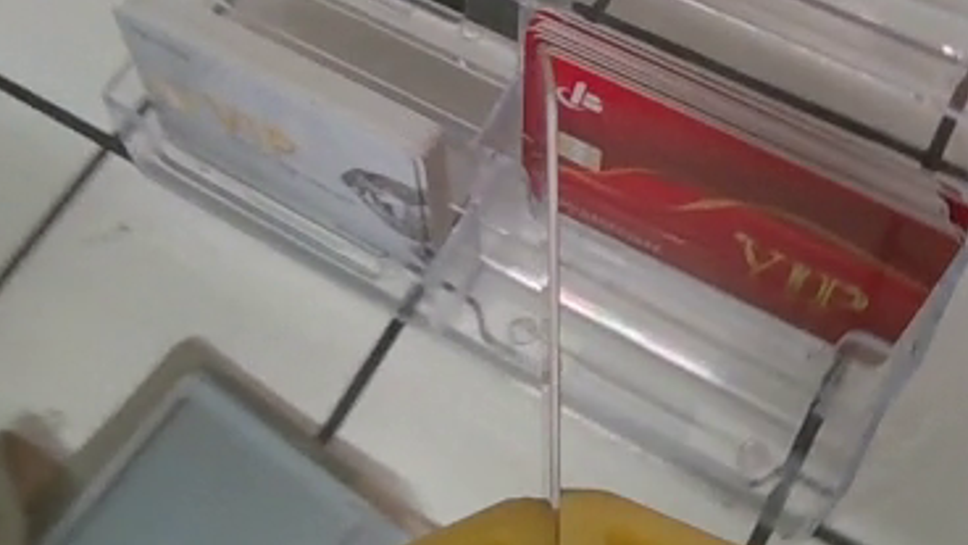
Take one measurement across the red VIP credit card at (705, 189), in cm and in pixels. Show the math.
Actual span ≈ 8.8 cm
Opposite edges: (524, 92), (921, 305)
Span in pixels = √((921 - 524)² + (305 - 92)²) = 451 px
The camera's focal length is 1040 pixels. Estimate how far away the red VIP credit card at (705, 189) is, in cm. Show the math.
Depth = focal length × actual span / span in pixels = 1040 × 8.8 / 451 = 20.3 cm
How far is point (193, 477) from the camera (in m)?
0.236
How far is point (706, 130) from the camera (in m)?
0.193
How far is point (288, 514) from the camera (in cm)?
23.0
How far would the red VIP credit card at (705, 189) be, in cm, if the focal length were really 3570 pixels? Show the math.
Depth = focal length × actual span / span in pixels = 3570 × 8.8 / 451 = 69.7 cm
